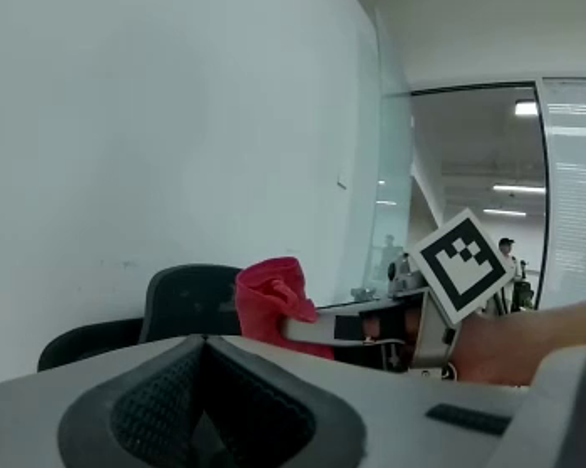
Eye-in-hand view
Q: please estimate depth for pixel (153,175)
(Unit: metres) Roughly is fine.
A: 0.40 metres.
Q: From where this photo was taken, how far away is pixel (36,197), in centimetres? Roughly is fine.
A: 24 centimetres.
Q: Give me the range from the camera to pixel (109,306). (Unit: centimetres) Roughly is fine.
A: 35 centimetres.
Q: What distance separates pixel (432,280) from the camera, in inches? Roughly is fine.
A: 8 inches.
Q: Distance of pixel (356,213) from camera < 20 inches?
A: No.
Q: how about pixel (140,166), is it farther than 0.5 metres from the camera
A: No.
